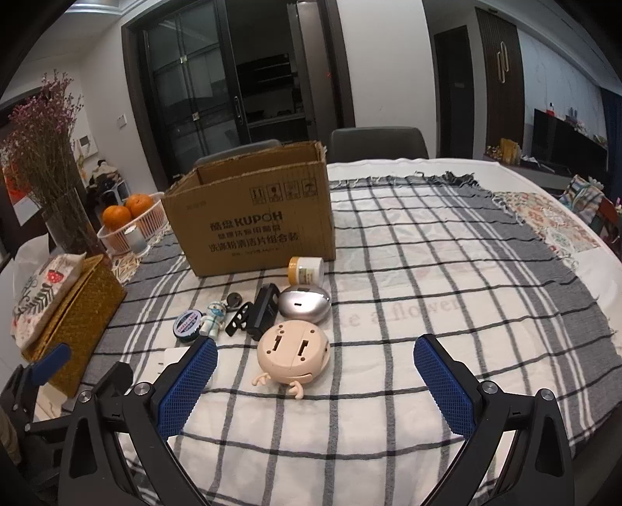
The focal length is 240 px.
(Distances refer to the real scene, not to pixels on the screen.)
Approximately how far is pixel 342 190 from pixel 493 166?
0.66 m

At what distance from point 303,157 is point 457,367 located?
1.288 feet

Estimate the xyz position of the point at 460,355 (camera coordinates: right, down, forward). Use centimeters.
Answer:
(15.3, 9.2, 20.5)

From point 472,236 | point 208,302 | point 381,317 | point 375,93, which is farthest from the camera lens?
point 375,93

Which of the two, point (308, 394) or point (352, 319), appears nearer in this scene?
point (308, 394)

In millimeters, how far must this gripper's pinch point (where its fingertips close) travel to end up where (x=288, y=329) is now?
107

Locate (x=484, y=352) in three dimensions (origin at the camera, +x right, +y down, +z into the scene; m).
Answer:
(0.182, 0.091, 0.199)

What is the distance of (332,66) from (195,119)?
3.406ft

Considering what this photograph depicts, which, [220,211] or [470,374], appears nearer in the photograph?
[470,374]

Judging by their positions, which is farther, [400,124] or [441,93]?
[441,93]

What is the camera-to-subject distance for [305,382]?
0.20m

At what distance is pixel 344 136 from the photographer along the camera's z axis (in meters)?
0.76

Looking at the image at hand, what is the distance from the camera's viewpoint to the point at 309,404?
0.20 m

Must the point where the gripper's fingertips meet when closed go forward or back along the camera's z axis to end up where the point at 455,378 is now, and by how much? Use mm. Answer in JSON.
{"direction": "back", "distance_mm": 61}

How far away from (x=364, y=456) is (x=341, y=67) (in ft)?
5.53

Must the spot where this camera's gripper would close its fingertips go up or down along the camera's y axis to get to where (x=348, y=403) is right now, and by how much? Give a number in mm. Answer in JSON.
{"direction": "down", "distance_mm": 87}

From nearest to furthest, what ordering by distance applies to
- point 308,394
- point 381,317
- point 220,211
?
point 308,394
point 381,317
point 220,211

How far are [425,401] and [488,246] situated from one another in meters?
0.29

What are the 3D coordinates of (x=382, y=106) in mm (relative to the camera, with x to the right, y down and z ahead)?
(438, -1044, 1248)

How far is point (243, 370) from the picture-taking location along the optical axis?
23.3 centimetres

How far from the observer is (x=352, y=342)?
0.803 ft

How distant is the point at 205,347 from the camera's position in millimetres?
95

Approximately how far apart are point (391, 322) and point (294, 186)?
194 mm

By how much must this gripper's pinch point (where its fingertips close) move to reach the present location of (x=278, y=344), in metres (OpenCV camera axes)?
(-0.035, 0.035, 0.087)

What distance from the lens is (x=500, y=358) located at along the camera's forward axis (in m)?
0.19

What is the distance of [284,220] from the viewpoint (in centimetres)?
30.4

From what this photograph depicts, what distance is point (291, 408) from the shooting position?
0.20 m
